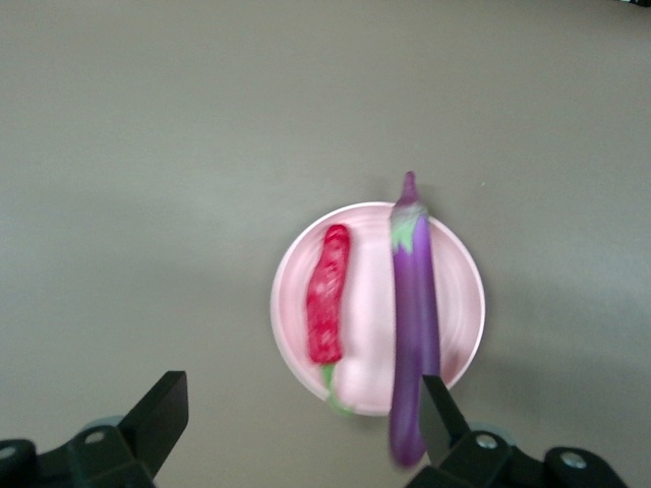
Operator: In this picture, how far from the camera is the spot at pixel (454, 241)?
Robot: Roughly 36.0 cm
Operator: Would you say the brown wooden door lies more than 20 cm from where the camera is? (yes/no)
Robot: Can't see any brown wooden door
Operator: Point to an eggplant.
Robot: (415, 315)
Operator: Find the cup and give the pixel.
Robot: Not found
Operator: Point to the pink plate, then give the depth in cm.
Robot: (366, 305), 39.8 cm
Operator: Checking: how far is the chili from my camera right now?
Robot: Roughly 37.7 cm
